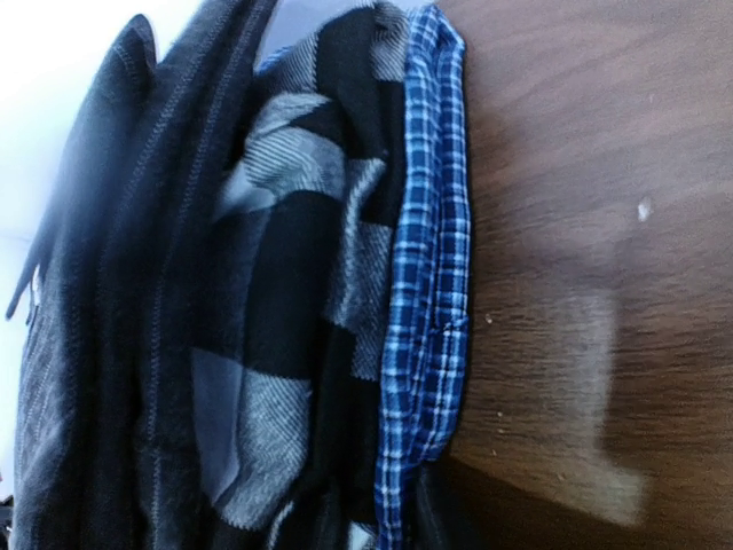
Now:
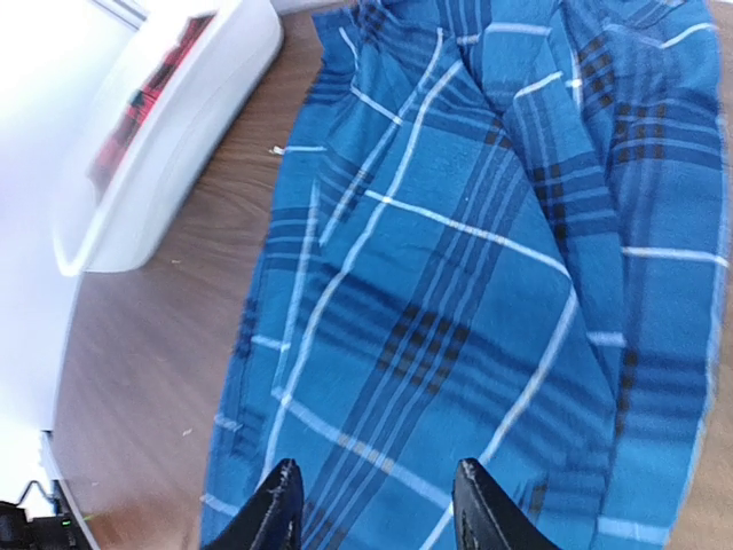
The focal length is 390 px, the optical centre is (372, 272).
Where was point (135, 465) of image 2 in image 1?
out of view
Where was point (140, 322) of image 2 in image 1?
hidden
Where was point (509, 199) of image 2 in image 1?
hidden
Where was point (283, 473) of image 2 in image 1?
on the gripper
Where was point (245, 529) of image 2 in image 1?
on the gripper
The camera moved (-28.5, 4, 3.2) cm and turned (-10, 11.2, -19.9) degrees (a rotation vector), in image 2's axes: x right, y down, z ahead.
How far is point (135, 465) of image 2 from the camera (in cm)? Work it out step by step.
Same point in image 1: out of view, so can't triangulate
Depth ≈ 30.2 cm
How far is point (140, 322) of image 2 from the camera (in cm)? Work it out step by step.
Same point in image 1: hidden, so can't triangulate
Depth ≈ 34.0 cm
